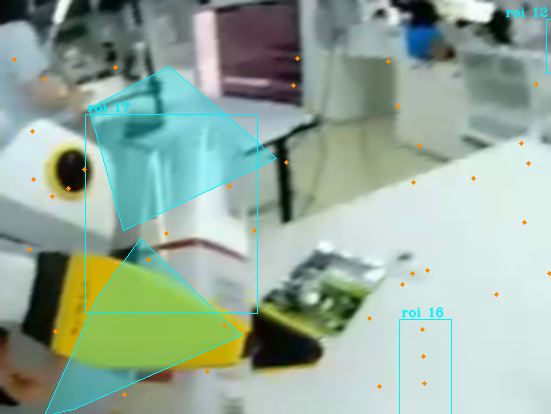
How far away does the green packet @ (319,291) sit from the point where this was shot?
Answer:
In camera coordinates, the green packet @ (319,291) has a depth of 49.6cm.
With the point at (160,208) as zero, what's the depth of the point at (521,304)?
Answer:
Depth-wise, the point at (521,304) exceeds the point at (160,208) by 33.0cm.
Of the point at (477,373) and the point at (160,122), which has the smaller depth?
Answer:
Looking at the point at (477,373) and the point at (160,122), what sits nearer the lens is the point at (477,373).
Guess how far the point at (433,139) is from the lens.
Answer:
The point at (433,139) lies at roughly 277.1cm from the camera.
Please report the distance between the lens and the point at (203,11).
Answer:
Measured from the camera, the point at (203,11) is 82.0cm away.
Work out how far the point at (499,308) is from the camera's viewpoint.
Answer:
In this image, the depth of the point at (499,308) is roughly 43.7cm.
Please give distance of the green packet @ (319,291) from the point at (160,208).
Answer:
The real-world distance between the green packet @ (319,291) and the point at (160,208) is approximately 41.2cm.
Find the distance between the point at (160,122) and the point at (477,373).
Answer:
The distance of the point at (160,122) from the point at (477,373) is about 73.9cm.
